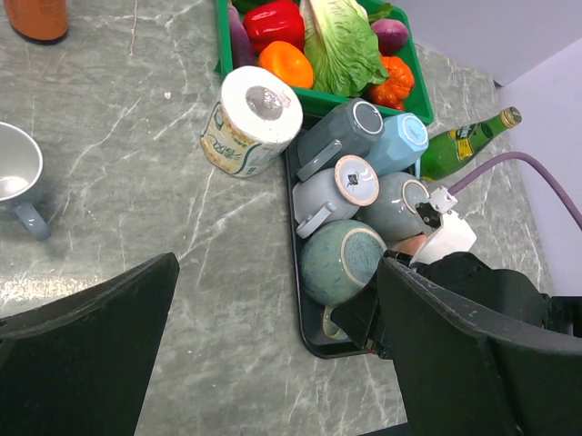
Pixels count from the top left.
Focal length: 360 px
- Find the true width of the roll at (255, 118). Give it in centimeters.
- 9.3cm or so.
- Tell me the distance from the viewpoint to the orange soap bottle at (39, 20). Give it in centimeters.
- Somewhere near 37.2cm.
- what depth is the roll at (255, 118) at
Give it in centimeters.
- Somewhere near 39.0cm.
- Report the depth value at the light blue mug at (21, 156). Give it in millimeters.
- Looks like 318mm.
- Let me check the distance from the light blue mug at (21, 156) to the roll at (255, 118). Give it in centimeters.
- About 22.5cm, straight-line.
